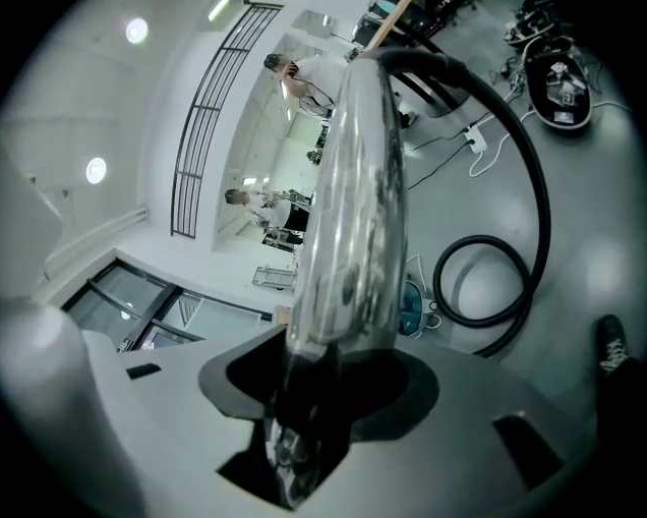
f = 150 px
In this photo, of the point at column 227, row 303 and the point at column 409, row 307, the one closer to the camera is the point at column 409, row 307.
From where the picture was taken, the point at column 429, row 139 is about 909mm away.
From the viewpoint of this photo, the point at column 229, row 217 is 3919mm away.
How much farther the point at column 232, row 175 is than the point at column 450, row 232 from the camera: 2404mm.
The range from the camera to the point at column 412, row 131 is 1118mm.
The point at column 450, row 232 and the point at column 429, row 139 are 863mm apart.
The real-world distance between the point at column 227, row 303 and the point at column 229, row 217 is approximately 2518mm.
